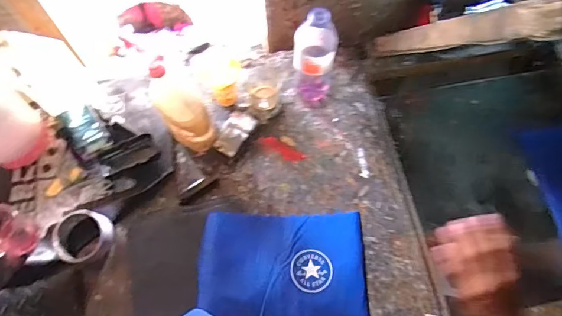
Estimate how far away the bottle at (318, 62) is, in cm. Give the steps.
Opposite edges: (318, 7), (312, 105)
True size ≈ 18.3 cm
Apparent size = √((318 - 312)² + (105 - 7)²) = 98 px
Focal length ≈ 440 px
Distance from the camera = focal length × true size / apparent size = 440 × 18.3 / 98 = 82.2 cm
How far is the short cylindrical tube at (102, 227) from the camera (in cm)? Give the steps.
Opposite edges: (51, 236), (114, 236)
True size ≈ 11.2 cm
Apparent size = 114 - 51 = 63 px
Distance from the camera = focal length × true size / apparent size = 440 × 11.2 / 63 = 78.2 cm
